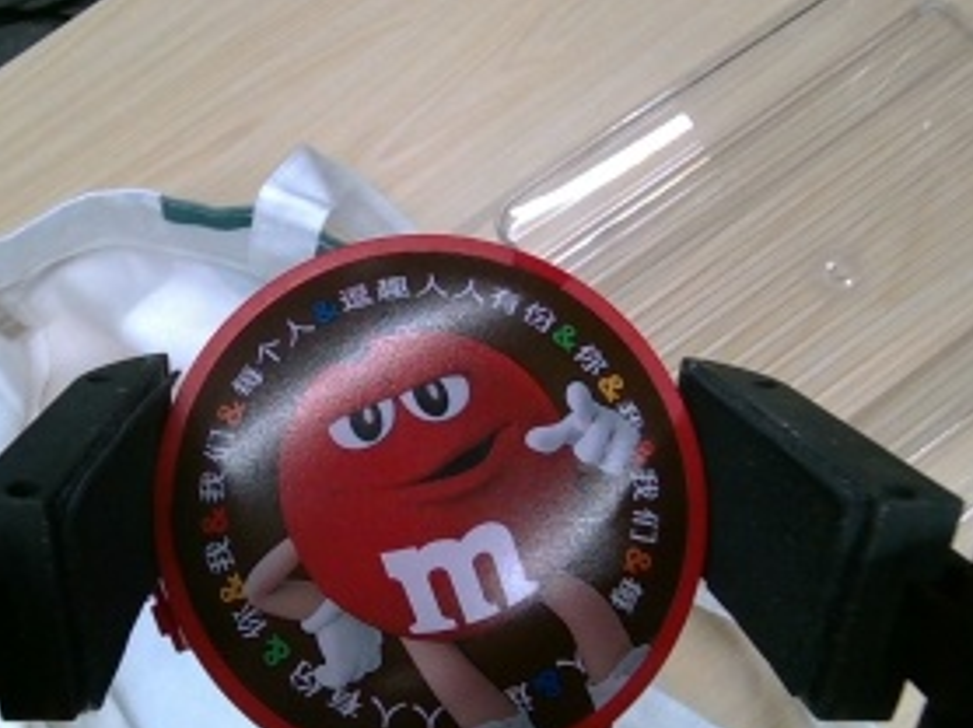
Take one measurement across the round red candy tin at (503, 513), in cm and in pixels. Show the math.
Physical size ≈ 5.9 cm
Endpoints: (157, 500), (703, 521)
Size in pixels = √((703 − 157)² + (521 − 500)²) = 546 px
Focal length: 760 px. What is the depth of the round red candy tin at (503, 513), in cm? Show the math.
Distance = focal length × physical size ÷ size in pixels = 760 × 5.9 ÷ 546 = 8.2 cm
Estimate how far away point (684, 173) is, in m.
0.34
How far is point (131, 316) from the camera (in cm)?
29.2
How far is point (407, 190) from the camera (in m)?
0.35
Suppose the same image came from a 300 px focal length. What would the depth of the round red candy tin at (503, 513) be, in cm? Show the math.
Distance = focal length × physical size ÷ size in pixels = 300 × 5.9 ÷ 546 = 3.2 cm
